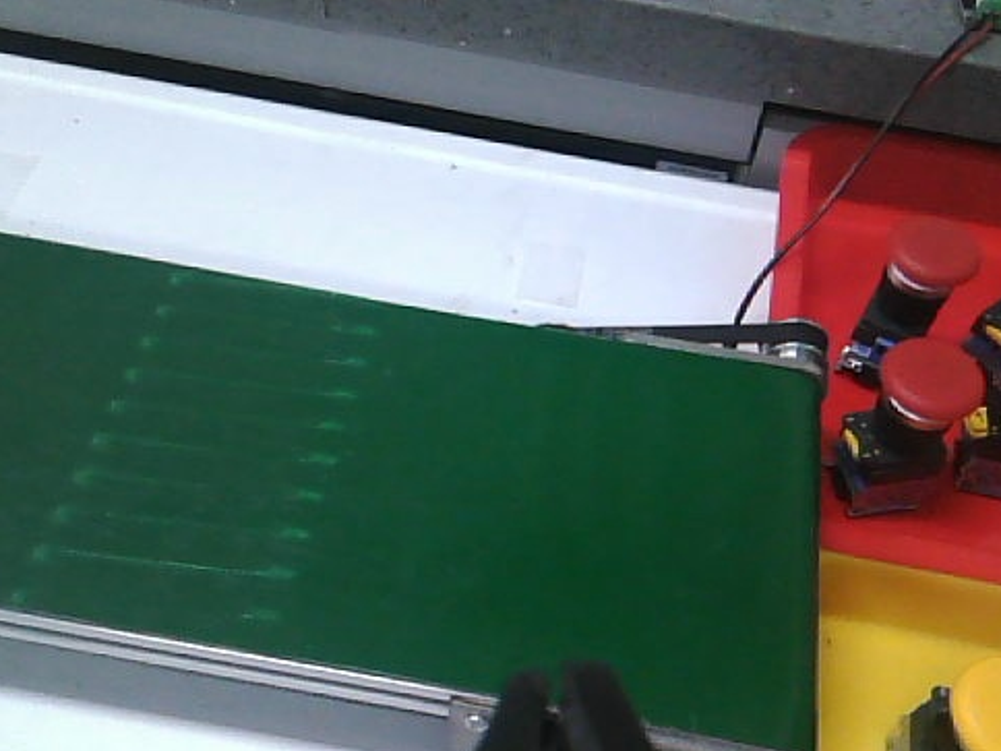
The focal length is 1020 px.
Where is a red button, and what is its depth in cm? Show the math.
Location: (931, 379)
Endpoints: (897, 346), (964, 413)
Apparent size = √((964 - 897)² + (413 - 346)²) = 95 px
Actual size ≈ 3.5 cm
Distance from the camera = focal length × actual size / apparent size = 1020 × 3.5 / 95 = 37.6 cm
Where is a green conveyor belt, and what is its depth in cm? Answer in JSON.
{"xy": [149, 447], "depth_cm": 34.3}
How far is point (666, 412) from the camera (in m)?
0.366
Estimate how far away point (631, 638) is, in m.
0.317
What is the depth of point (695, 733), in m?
0.301
